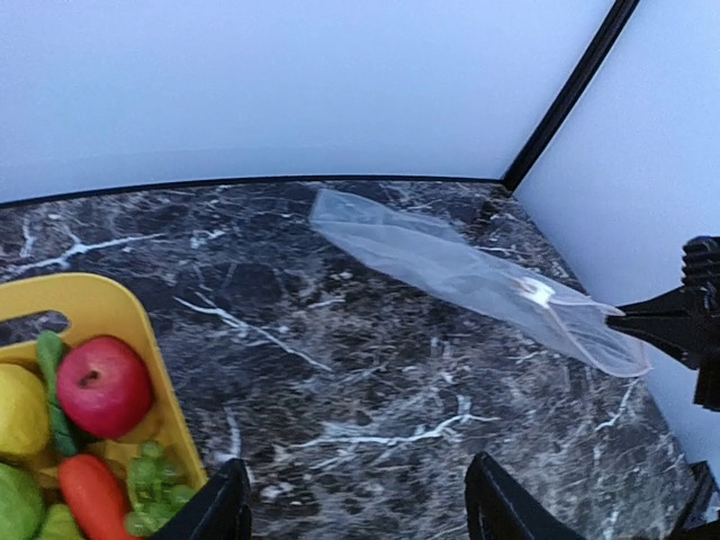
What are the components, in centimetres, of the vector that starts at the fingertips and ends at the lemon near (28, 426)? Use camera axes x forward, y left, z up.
9.5, 22.6, -5.4
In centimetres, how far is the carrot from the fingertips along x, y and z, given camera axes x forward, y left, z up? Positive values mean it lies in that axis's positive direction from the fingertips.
9.7, 17.5, -9.7
